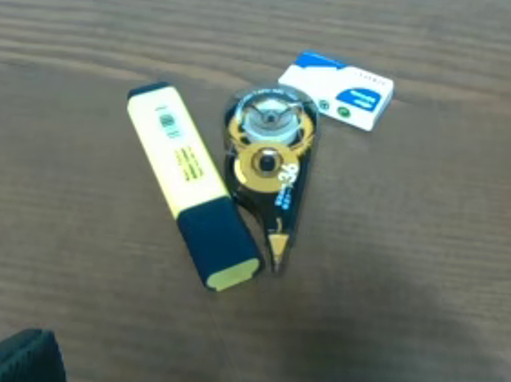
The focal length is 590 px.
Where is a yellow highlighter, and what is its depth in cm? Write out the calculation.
Pixel: (222, 248)
Opposite edges: (164, 196), (217, 173)
Size in pixels = √((217 − 164)² + (196 − 173)²) = 58 px
Real size ≈ 2.4 cm
Depth = focal length × real size ÷ size in pixels = 590 × 2.4 ÷ 58 = 24.4 cm
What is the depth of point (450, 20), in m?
0.37
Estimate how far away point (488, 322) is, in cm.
23.8
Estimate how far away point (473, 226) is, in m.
0.27
